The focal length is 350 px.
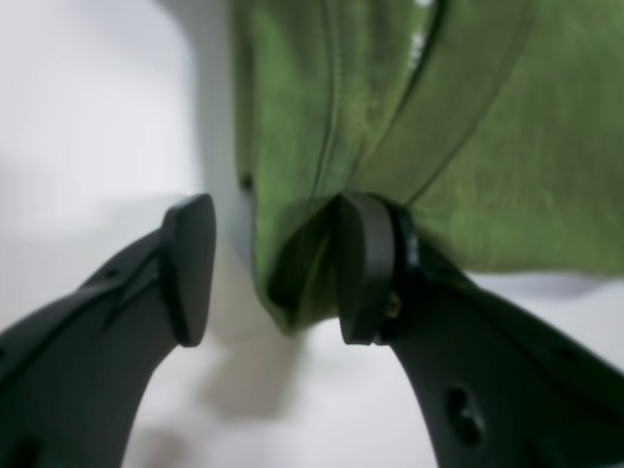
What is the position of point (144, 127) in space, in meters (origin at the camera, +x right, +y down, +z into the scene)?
(-0.057, -0.036, 0.117)

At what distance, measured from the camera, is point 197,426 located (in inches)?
5.31

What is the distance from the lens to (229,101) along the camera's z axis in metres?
0.120

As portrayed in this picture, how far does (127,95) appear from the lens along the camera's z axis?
11.5cm

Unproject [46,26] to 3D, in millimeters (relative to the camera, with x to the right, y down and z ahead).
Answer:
(-90, -71, 113)

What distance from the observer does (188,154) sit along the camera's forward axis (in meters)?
0.121

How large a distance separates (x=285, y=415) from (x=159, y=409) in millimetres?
50

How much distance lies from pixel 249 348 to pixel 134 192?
0.235ft

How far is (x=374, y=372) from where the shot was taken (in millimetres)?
139

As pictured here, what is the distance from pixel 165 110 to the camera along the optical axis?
0.117 m

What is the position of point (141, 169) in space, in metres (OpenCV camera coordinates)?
(-0.059, -0.022, 0.118)

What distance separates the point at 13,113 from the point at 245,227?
3.51 inches

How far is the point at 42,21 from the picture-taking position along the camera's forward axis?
0.113 m

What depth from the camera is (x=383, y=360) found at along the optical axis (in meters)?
0.139

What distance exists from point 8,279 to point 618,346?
23.8 centimetres

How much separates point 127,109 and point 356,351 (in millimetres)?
121

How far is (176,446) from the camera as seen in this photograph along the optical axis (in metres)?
0.135

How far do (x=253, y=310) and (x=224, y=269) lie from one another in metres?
0.019
